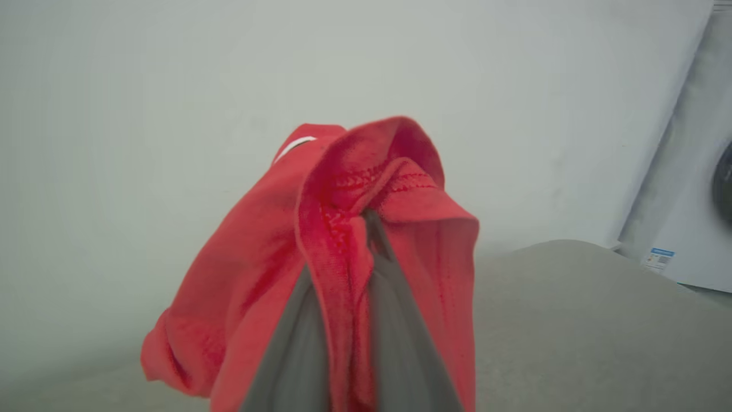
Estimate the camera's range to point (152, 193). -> Depth: 15.1 in.
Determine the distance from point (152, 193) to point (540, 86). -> It comes to 28.7 in.
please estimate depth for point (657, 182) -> About 31.7 in.
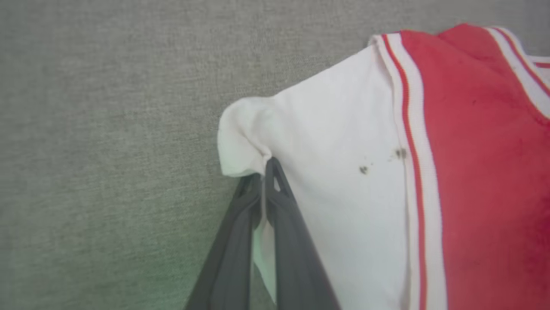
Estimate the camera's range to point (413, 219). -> Depth: 4.2 in.
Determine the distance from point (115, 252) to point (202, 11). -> It comes to 5.2 in.
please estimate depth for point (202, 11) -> About 4.6 in.
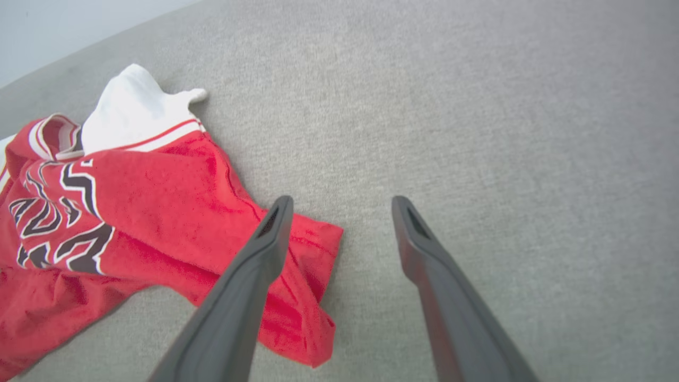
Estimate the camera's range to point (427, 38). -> Depth: 8.4 in.
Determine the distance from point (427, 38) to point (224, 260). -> It comes to 9.0 in.
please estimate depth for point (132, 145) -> About 7.9 in.
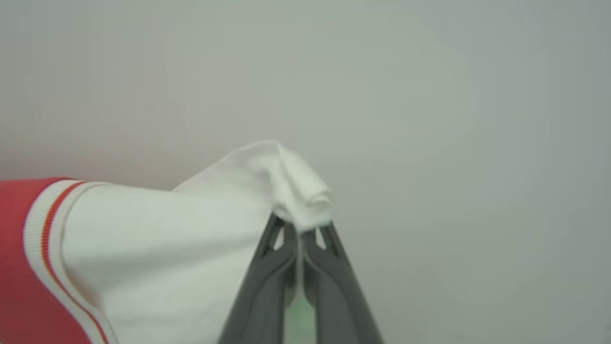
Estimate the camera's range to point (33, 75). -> Depth: 9.9 in.
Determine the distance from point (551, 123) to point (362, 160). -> It comes to 5.8 in.
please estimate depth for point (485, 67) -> About 9.9 in.
